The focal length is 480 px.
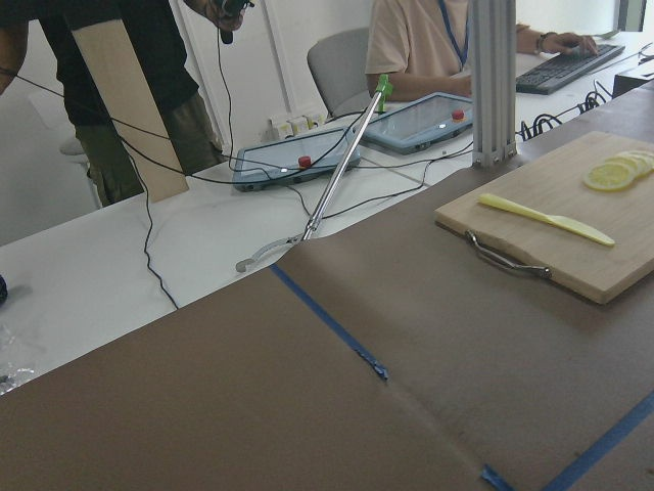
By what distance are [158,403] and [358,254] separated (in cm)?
24.4

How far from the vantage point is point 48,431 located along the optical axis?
0.421m

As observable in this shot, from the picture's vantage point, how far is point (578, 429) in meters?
0.343

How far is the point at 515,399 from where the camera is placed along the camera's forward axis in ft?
1.210

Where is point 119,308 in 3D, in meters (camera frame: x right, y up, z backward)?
(-0.315, -0.091, -0.719)

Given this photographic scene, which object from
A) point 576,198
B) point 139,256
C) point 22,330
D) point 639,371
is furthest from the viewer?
point 139,256

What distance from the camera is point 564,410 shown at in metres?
0.355

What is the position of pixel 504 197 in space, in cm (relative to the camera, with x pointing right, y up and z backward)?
(20.9, 5.9, -56.2)

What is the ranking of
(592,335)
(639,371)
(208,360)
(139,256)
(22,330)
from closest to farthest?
(639,371) → (592,335) → (208,360) → (22,330) → (139,256)

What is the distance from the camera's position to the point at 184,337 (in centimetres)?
46.8

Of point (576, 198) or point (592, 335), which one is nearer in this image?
point (592, 335)

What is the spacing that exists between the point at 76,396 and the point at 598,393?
1.470 feet

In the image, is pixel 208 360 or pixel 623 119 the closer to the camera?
pixel 208 360

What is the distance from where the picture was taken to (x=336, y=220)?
0.849 metres

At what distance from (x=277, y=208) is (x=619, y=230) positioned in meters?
0.552

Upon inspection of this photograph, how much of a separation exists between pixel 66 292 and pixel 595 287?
745 millimetres

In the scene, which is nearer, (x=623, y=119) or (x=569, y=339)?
(x=569, y=339)

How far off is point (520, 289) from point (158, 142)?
0.753 metres

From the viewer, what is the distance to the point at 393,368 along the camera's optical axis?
0.407 m

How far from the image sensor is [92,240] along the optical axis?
2.817 ft

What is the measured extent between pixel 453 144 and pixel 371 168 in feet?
0.541

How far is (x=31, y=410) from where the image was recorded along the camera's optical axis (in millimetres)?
439

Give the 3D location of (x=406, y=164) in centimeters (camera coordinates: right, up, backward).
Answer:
(15.0, 16.0, -90.7)
